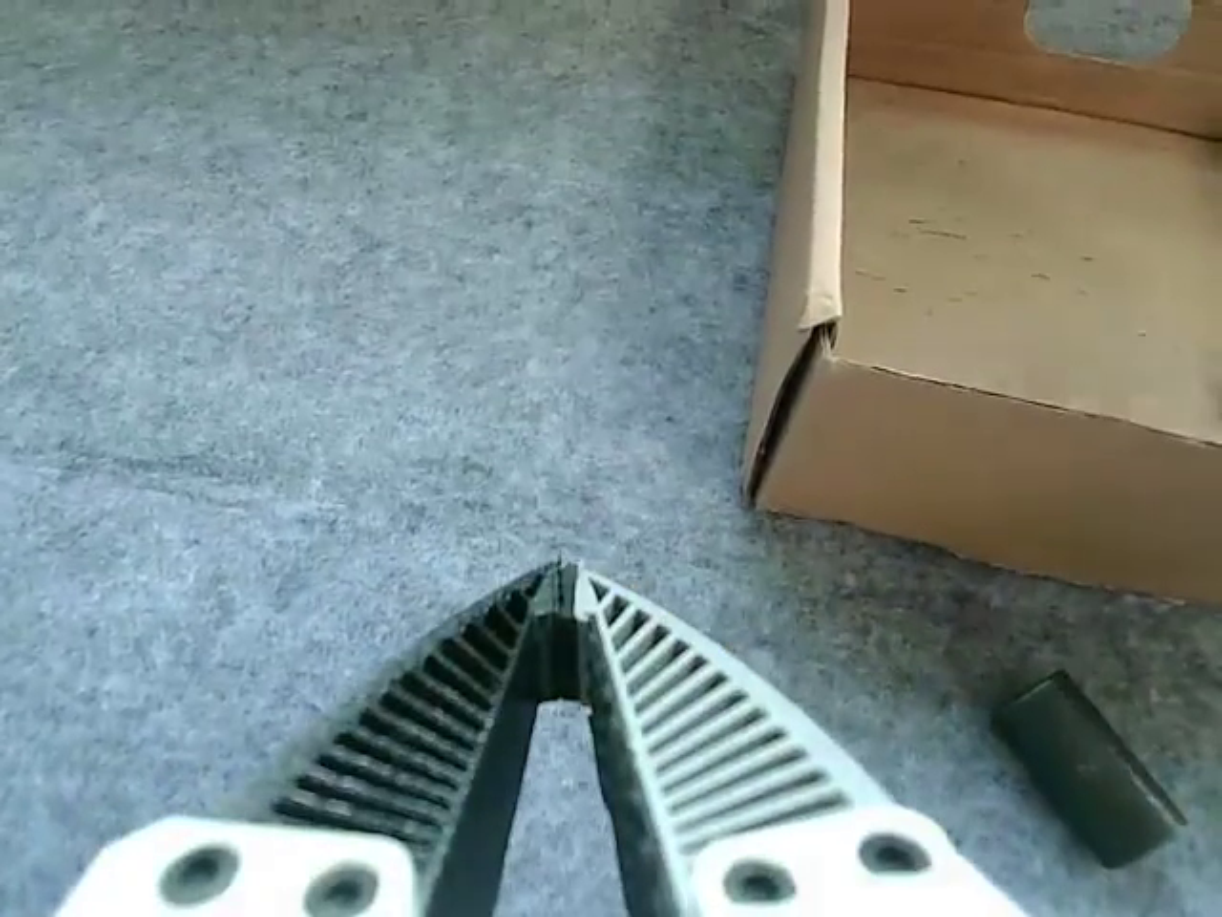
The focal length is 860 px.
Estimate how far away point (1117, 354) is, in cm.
22.0
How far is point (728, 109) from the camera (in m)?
0.27
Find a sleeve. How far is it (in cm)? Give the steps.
Position in the image: (1089, 770)
Edge pixels: (1048, 801), (1122, 741)
Apparent span = √((1122 - 1048)² + (801 - 741)²) = 95 px
Real span ≈ 1.8 cm
Distance = focal length · real span / apparent span = 860 · 1.8 / 95 = 16.3 cm
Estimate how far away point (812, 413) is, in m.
0.16
